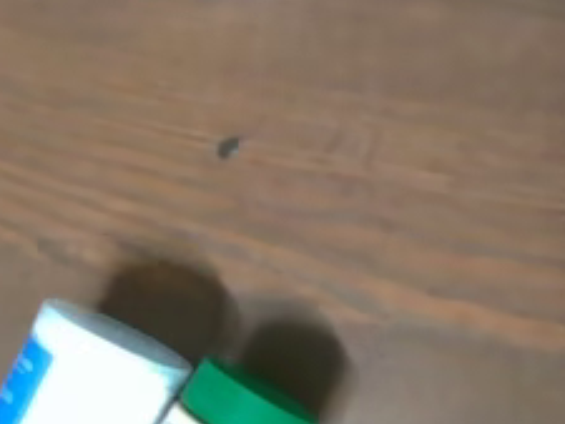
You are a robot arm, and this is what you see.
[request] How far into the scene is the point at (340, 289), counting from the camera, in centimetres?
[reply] Roughly 44.7 cm.
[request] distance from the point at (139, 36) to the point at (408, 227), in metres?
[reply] 0.203 m
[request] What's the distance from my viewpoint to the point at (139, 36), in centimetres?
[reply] I'd say 50.9 cm.
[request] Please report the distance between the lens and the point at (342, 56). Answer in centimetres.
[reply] Approximately 47.7 cm.
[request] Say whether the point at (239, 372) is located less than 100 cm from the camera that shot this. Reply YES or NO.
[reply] YES
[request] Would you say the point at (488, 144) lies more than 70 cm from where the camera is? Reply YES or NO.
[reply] NO
